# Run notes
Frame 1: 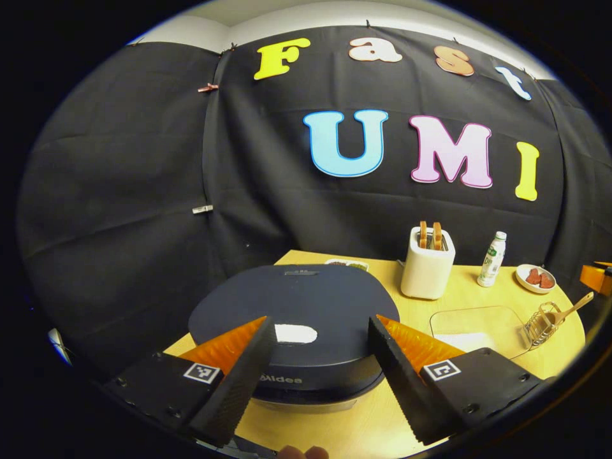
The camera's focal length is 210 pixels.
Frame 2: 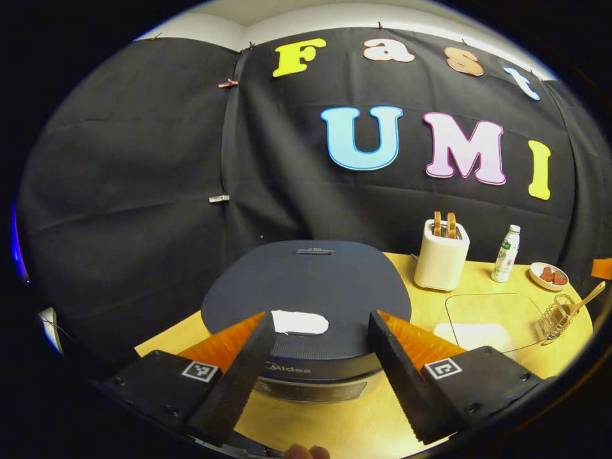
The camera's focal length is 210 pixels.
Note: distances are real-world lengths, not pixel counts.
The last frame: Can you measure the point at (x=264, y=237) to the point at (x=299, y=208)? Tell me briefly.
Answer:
About 24.7 cm apart.
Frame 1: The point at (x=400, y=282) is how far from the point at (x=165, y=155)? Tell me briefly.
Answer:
Best guess: 103.7 cm.
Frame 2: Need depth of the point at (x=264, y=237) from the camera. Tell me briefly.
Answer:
Around 95.3 cm.
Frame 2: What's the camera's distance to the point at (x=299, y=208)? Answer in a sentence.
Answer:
It's 84.1 cm away.
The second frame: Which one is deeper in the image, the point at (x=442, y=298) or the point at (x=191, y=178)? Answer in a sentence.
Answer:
The point at (x=191, y=178) lies farther out.
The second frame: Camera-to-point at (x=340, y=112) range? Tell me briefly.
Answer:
About 68.5 cm from the camera.
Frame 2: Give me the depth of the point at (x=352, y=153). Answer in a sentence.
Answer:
The camera is 72.1 cm from the point at (x=352, y=153).
